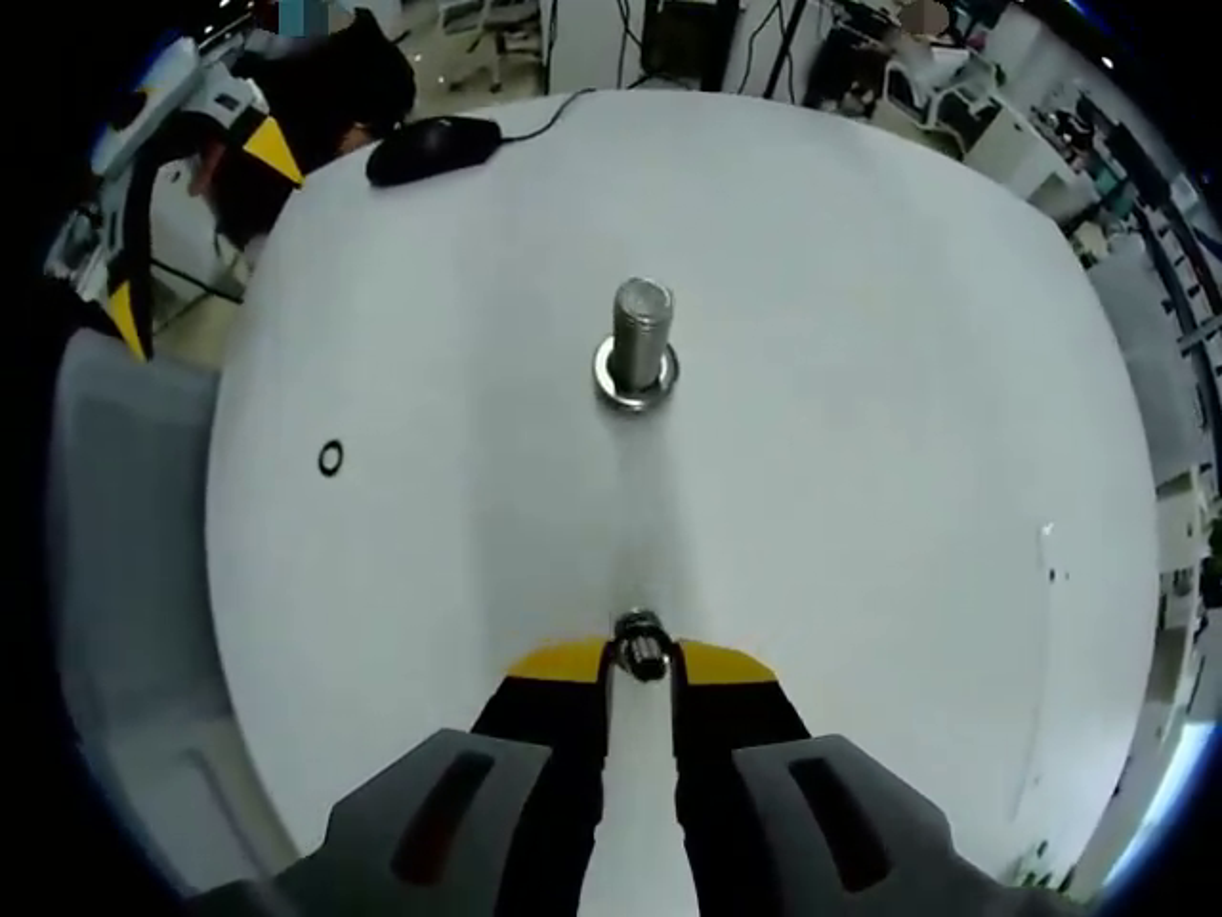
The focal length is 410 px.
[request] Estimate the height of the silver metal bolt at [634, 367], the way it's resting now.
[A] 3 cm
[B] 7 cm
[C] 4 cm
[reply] [B]
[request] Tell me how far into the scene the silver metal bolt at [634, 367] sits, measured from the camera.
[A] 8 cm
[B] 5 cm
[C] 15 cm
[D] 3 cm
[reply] [C]
